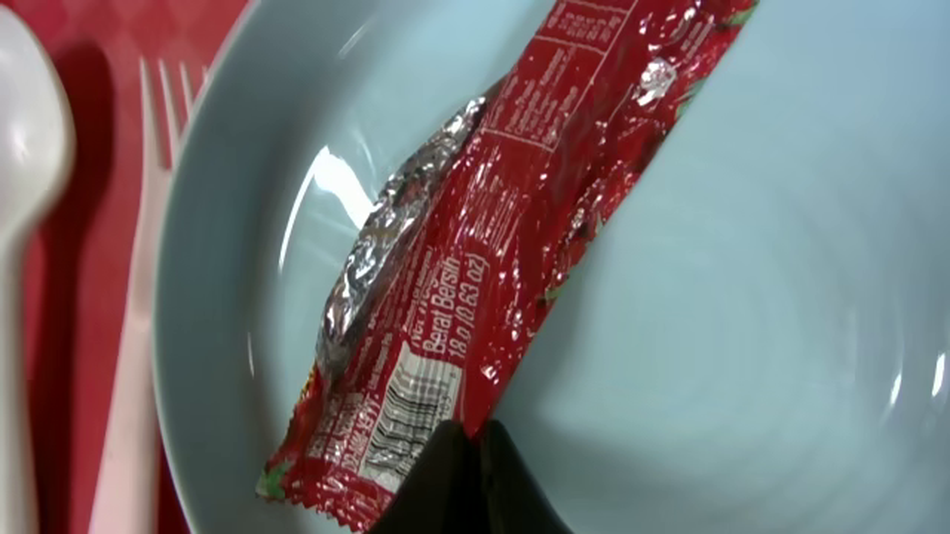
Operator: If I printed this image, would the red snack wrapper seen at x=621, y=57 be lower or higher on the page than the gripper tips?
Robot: higher
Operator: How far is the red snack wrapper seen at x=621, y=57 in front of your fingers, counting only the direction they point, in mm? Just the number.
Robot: 24
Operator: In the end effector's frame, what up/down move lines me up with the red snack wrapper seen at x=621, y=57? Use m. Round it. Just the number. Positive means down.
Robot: -0.07
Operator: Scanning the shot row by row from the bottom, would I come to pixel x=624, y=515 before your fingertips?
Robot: yes
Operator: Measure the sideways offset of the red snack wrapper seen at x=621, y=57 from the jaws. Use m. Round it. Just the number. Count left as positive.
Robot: -0.03
